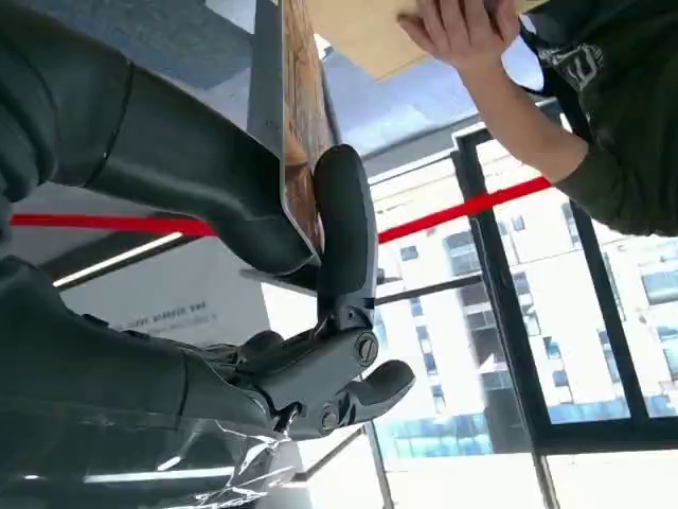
**Question:** between the surface at (x=424, y=480) and the surface at (x=668, y=442) which is further from camera
**Answer:** The surface at (x=424, y=480).

**Question:** Pick the nearer of the surface at (x=398, y=304) and the surface at (x=587, y=449).
**Answer:** The surface at (x=587, y=449).

**Question:** What's the depth to the surface at (x=499, y=414)?
**Answer:** 3.37 m.

**Question:** What's the depth to the surface at (x=408, y=480)?
**Answer:** 3.70 m.

**Question:** 1.5 m — is the surface at (x=177, y=264) closer than that to the camera?
**Answer:** No.

**Question:** How much is the distance from the surface at (x=499, y=414) to the surface at (x=587, y=449)?
**Answer:** 0.60 m.

**Question:** Q: distance between the surface at (x=668, y=442) and the surface at (x=177, y=264)?
**Answer:** 3.57 m.

**Question:** For the log: distance between the surface at (x=424, y=480) and the surface at (x=398, y=304)?
**Answer:** 1.42 m.

